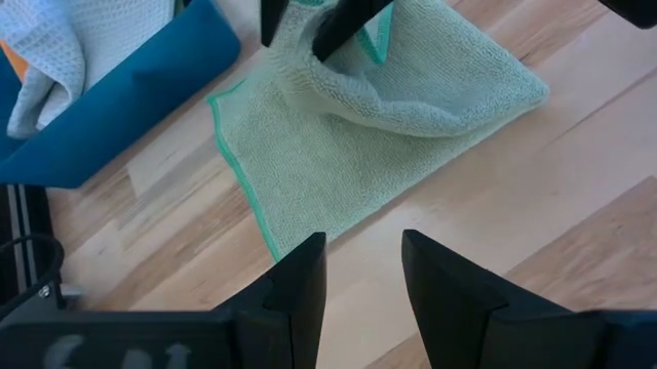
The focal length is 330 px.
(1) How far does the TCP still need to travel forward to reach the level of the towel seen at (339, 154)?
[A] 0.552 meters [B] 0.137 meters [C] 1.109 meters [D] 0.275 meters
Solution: [B] 0.137 meters
